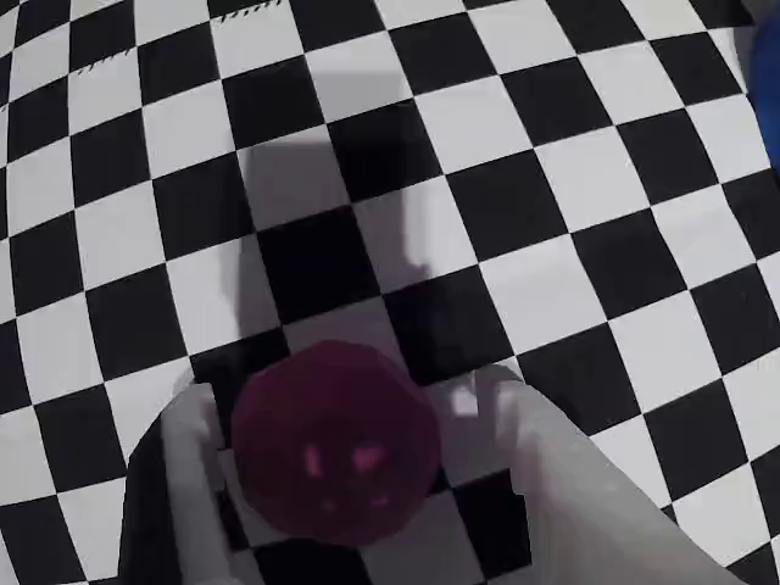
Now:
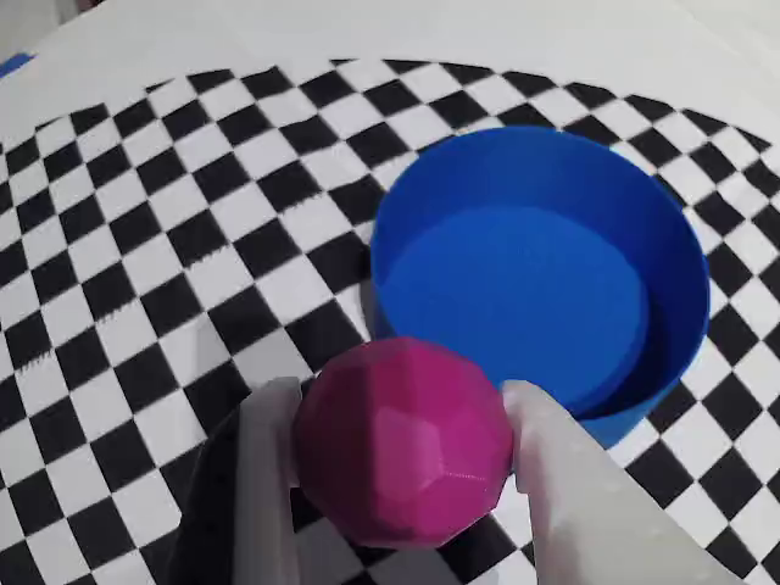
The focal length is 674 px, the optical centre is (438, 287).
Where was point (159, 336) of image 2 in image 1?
[470, 6]
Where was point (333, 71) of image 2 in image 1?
out of view
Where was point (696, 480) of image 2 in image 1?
out of view
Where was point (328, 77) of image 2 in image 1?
out of view
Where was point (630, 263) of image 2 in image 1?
out of view
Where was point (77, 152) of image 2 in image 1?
out of view
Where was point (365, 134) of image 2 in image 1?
out of view
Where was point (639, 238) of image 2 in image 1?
out of view
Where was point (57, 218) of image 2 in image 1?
out of view
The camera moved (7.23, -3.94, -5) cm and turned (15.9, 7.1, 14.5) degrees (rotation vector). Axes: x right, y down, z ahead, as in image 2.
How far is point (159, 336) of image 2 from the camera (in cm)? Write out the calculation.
In image 1: (470, 6)
Lens distortion: too large to triangulate
Depth by eye ≈ 21.1 cm
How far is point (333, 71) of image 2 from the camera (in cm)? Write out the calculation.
In image 1: out of view, so can't triangulate
Depth by eye ≈ 28.4 cm
